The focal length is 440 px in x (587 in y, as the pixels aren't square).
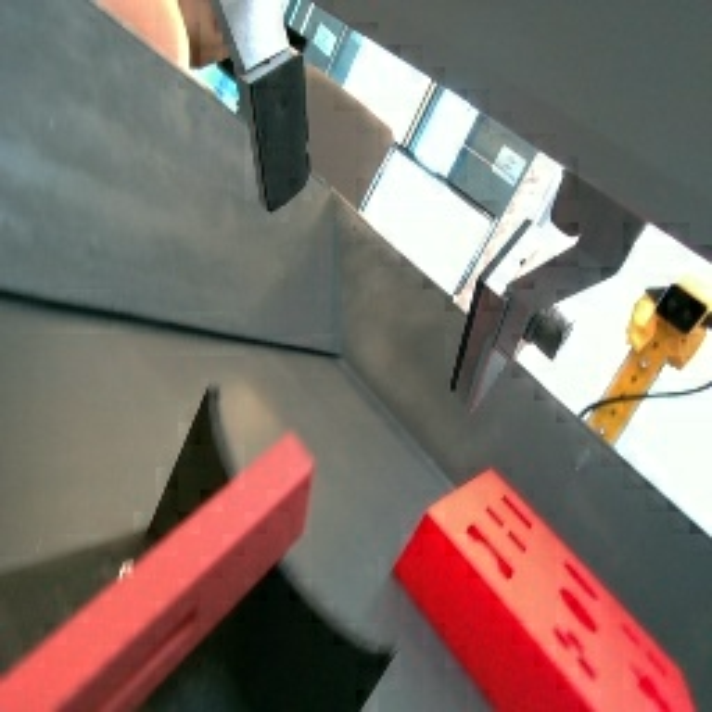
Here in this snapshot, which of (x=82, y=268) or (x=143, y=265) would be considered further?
(x=143, y=265)

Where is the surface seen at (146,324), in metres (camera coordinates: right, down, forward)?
(-0.174, -0.021, 0.373)

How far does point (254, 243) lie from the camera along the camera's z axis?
509mm

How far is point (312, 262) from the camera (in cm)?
62.0

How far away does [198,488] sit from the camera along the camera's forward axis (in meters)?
0.20

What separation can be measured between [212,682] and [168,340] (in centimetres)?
24.6

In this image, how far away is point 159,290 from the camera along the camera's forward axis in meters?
0.38

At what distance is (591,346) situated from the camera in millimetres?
2717

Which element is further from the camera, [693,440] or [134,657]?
[693,440]

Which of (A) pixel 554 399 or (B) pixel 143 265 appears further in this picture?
(A) pixel 554 399

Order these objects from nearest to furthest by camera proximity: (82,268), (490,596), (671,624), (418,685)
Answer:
(418,685) → (490,596) → (82,268) → (671,624)

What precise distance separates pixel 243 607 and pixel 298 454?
2.60 inches

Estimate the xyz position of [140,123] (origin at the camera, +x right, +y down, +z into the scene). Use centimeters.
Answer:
(-18.8, -15.7, 38.9)

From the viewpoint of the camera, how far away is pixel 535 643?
0.29 m

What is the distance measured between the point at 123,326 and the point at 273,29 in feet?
0.88

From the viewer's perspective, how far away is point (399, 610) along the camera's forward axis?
1.030ft

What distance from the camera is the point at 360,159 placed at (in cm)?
148.8

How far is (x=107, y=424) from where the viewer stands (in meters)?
0.26

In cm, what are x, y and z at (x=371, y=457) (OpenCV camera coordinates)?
(2.5, 8.2, 46.9)

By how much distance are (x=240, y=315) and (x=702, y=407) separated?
3.46 metres

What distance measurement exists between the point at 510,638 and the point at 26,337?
352 millimetres

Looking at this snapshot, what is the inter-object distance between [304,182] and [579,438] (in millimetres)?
481

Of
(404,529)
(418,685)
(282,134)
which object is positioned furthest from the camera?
(404,529)
